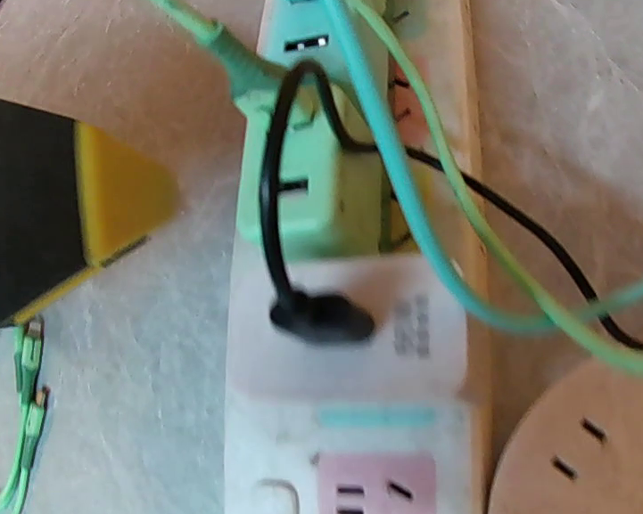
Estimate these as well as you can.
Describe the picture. A power strip holds several pastel and white adapters with black, green and blue cables running across it, beside a black-and-yellow object on a mottled grey surface.
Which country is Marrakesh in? Morocco
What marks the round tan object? It has short, dark slots in its surface.
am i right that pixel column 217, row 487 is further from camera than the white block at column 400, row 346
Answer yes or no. yes
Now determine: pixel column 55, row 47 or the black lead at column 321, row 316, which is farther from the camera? pixel column 55, row 47
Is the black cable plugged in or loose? Plugged into a white adapter
